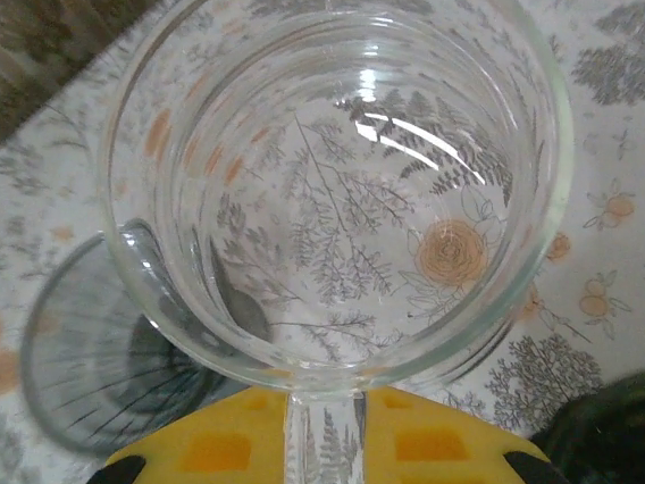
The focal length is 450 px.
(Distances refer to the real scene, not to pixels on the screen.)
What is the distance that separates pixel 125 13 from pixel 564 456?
0.537m

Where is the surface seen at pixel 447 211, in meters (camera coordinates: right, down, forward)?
(0.076, -0.018, 0.271)

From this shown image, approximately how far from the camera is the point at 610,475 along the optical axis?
0.654ft

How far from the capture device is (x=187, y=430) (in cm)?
7.1

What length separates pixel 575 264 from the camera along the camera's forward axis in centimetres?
24.4

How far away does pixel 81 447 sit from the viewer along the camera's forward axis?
26.5 centimetres

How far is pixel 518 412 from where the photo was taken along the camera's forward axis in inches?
8.80

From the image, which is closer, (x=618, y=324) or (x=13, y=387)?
(x=618, y=324)

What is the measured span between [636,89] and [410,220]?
164 mm

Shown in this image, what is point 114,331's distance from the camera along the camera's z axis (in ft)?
0.946

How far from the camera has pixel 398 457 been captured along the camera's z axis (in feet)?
0.217

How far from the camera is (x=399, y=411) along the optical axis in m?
0.077

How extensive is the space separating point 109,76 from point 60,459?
304mm

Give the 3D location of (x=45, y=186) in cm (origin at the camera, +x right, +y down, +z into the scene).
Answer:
(-22.3, -4.5, 35.2)

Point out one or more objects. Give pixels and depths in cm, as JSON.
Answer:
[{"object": "ribbed tumbler", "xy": [93, 355], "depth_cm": 28.6}]

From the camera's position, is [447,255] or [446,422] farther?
[447,255]

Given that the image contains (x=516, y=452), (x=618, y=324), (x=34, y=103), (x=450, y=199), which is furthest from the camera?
(x=34, y=103)

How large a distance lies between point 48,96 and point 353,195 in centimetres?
37.2
